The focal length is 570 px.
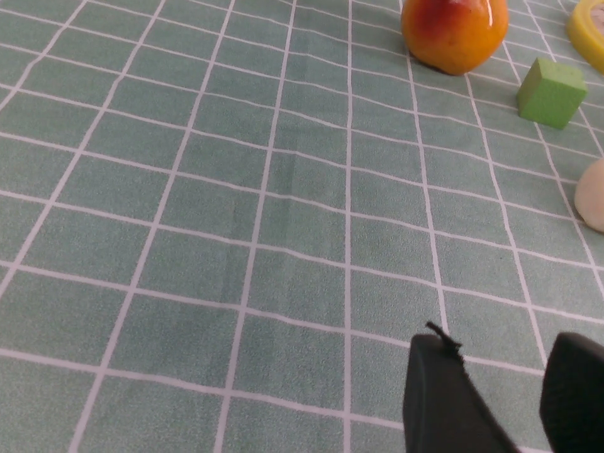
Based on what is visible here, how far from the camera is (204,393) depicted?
0.209 metres

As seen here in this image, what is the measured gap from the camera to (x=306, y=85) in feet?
1.245

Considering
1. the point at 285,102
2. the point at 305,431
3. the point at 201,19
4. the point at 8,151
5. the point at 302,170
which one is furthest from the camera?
the point at 201,19

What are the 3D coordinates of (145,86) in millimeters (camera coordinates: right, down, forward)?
(-92, -82, 333)

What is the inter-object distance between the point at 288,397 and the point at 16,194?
0.151 meters

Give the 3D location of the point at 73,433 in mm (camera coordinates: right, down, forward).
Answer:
(-76, 69, 186)

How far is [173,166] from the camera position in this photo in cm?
29.1

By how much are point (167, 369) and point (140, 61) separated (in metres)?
0.214

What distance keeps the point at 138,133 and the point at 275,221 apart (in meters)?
0.090

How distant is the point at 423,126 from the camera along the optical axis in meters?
0.383

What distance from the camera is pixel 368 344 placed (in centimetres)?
24.5

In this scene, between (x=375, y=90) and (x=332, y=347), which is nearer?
(x=332, y=347)

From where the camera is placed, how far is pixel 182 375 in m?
0.211

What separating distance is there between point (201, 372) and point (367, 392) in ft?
0.219

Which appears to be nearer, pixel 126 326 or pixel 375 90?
pixel 126 326

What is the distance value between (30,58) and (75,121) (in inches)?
2.46

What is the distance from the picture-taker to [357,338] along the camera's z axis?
0.245 m

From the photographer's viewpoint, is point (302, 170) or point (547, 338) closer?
point (547, 338)

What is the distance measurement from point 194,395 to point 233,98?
7.85 inches

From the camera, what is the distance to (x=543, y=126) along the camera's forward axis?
42.4 cm

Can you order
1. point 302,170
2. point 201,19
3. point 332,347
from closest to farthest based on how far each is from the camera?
1. point 332,347
2. point 302,170
3. point 201,19

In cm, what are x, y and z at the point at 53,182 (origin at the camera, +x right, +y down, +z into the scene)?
(-11.6, -2.0, 26.2)

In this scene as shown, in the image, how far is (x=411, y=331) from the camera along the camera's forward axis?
257 millimetres
